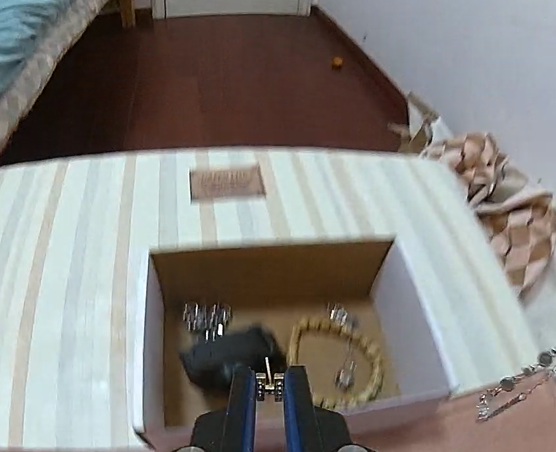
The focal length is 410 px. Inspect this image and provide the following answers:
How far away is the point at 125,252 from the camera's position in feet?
1.111

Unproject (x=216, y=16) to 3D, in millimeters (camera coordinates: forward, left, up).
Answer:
(2134, 349, 1241)

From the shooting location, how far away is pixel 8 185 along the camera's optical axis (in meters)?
0.387

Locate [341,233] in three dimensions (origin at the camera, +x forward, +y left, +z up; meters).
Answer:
(0.377, -0.060, -0.007)

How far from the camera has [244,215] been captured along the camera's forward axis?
1.253 ft

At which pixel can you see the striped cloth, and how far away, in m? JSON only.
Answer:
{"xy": [52, 286], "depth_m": 0.305}

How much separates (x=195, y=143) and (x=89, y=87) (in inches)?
25.63

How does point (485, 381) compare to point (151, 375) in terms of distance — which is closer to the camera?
point (151, 375)

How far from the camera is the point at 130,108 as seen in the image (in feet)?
4.400

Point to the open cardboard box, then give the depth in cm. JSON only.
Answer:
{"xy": [421, 345], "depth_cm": 24.3}

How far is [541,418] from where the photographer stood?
0.258m

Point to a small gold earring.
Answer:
(268, 384)

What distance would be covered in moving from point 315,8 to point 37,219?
2327mm

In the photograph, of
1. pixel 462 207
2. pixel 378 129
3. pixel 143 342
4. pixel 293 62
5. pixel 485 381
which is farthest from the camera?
pixel 293 62

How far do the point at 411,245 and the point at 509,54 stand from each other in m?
0.799

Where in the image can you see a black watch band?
(227,362)

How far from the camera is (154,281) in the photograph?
26.0 cm

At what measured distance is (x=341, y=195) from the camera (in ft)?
1.361

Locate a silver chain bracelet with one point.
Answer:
(526, 375)

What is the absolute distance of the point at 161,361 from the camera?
10.13 inches

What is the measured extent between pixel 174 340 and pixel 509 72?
1.002 metres

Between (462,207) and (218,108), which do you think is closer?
(462,207)

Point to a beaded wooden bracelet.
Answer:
(364, 352)
